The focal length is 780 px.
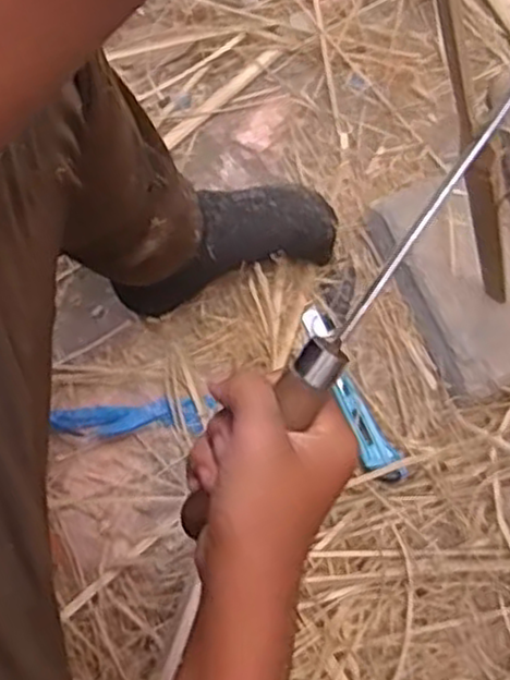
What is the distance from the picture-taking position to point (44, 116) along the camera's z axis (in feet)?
1.130

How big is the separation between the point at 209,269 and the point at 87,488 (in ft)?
0.742

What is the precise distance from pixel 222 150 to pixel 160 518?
379 mm

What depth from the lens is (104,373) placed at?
74.4 centimetres

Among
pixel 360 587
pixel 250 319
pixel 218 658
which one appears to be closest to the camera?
pixel 218 658

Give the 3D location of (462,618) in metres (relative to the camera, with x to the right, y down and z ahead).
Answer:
(0.172, 0.230, 0.663)

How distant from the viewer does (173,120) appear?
32.27 inches

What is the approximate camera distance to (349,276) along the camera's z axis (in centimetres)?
76.7

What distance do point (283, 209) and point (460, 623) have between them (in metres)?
0.386

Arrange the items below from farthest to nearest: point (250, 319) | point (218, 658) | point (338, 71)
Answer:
point (338, 71) > point (250, 319) > point (218, 658)

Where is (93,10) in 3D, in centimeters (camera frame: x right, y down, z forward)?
(-4.5, -9.1, 21.2)

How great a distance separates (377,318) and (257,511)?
16.50 inches

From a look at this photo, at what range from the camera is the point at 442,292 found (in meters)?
0.712

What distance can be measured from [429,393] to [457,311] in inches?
3.28

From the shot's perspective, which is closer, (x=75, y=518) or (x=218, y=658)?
(x=218, y=658)

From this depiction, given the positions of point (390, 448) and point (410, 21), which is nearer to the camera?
point (390, 448)

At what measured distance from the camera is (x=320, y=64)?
2.727 feet

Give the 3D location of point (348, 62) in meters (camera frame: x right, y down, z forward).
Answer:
(0.101, -0.300, 0.833)

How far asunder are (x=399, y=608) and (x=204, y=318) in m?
0.309

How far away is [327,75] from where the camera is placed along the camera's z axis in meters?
0.826

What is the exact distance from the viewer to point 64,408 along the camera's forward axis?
2.411 ft

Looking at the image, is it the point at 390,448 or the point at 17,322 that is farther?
the point at 390,448

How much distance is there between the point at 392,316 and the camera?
0.761 meters
